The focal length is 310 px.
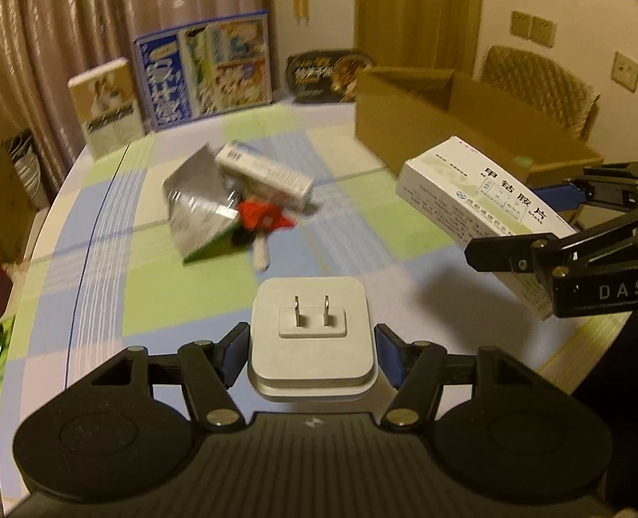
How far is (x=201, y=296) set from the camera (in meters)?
0.285

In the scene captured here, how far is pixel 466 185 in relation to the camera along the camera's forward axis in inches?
6.35

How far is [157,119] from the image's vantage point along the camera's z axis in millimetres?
548

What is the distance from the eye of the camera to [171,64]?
47.7 centimetres

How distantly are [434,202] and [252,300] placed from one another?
18.5 centimetres

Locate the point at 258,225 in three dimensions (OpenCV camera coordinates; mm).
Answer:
(-66, -37, 329)

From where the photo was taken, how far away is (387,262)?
1.026ft

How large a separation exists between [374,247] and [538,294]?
0.663ft

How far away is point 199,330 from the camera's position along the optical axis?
0.258 metres

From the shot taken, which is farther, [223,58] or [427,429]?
[223,58]

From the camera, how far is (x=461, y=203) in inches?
6.03

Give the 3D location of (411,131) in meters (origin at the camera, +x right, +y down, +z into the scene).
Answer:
(0.115, -0.158, 0.345)

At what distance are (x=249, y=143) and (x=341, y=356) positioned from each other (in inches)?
18.55

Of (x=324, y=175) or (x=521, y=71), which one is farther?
(x=521, y=71)

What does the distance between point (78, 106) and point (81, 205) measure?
222 mm

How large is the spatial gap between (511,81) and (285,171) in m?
0.844

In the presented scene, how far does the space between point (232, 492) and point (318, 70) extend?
70.7 cm

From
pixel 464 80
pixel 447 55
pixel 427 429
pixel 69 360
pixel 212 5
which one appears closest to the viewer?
pixel 427 429

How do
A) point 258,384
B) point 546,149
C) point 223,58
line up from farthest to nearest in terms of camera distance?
point 223,58 → point 546,149 → point 258,384

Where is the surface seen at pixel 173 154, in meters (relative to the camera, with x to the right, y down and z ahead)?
(-0.266, -0.191, 0.493)

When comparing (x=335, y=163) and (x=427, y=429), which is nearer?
(x=427, y=429)

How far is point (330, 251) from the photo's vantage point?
0.326 meters

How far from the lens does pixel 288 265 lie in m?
0.312
